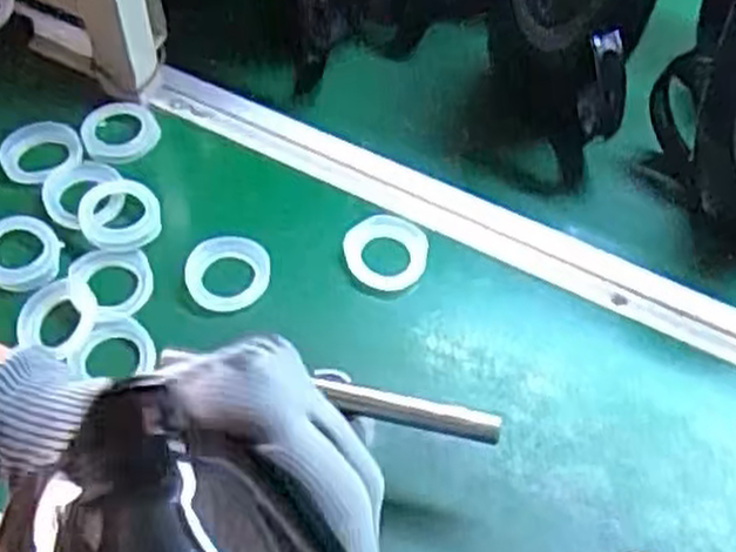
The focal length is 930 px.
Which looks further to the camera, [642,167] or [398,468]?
[642,167]

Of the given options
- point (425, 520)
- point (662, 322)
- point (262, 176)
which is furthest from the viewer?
point (262, 176)

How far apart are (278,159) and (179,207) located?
0.101m

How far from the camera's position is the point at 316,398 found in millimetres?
301

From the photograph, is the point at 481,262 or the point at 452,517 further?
the point at 481,262

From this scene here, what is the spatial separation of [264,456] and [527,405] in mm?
354

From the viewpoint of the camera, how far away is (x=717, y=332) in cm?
65.1

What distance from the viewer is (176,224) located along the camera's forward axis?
2.203ft

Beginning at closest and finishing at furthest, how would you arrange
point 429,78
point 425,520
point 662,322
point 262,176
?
point 425,520, point 662,322, point 262,176, point 429,78

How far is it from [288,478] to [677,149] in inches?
21.81

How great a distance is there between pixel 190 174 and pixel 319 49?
0.706 feet

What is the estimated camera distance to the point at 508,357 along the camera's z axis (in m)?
0.627

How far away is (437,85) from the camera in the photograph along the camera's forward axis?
2.841ft

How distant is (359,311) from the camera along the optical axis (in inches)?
25.91

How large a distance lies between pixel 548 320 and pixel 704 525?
0.165 meters

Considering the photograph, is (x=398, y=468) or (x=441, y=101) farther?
(x=441, y=101)

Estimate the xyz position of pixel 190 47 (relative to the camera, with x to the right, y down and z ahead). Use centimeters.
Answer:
(-17.2, -22.2, 90.4)

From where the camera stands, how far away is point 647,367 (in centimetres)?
63.0

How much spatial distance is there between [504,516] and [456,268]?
189mm

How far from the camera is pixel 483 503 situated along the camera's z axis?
0.573 m

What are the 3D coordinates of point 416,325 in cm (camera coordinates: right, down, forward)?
(3.3, 3.4, 64.5)

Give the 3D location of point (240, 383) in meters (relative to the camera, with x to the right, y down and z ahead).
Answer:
(-0.039, 0.033, 0.283)

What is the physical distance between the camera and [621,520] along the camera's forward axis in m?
0.566
